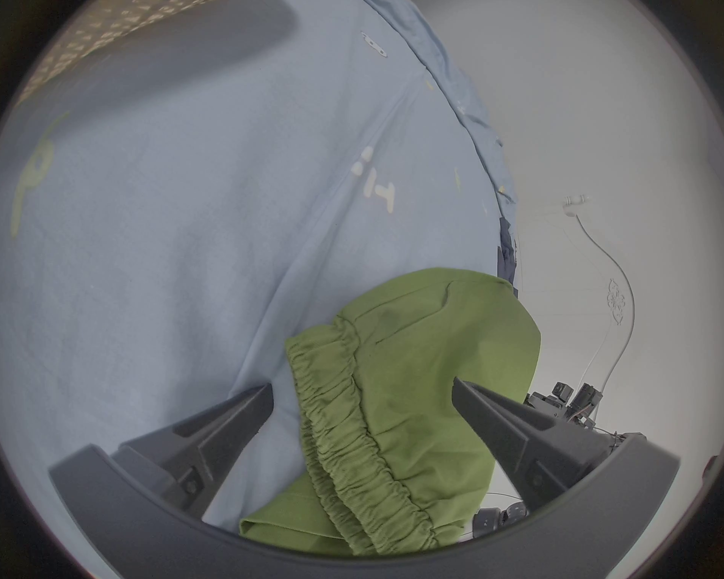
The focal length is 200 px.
Q1. How far is the surface at (498, 208) away from the surface at (532, 257)? (in millimetres) Return JSON.
A1. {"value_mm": 523}

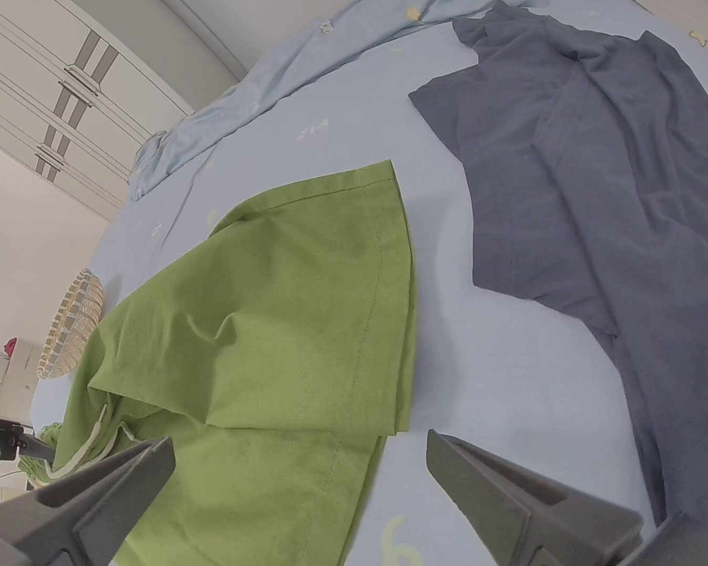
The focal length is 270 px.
Q2. How far is the surface at (276, 168) away from the surface at (249, 213)? (in millimetres) Return JSON.
A2. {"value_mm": 192}

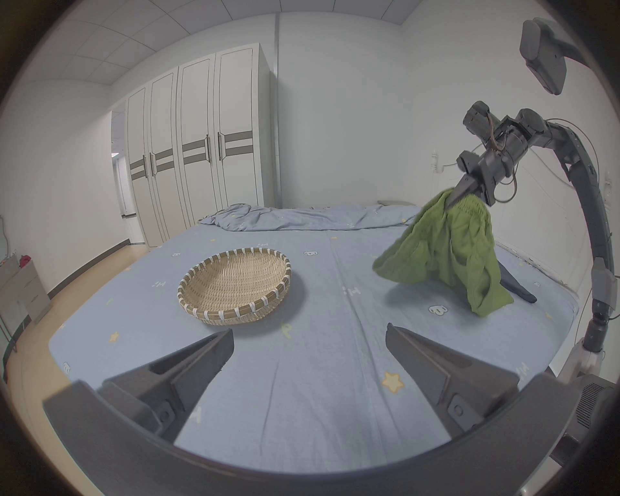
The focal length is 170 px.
Q3. How far is the surface at (444, 185) away from the surface at (211, 387)? (in millimetres) Return JSON.
A3. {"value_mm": 1757}

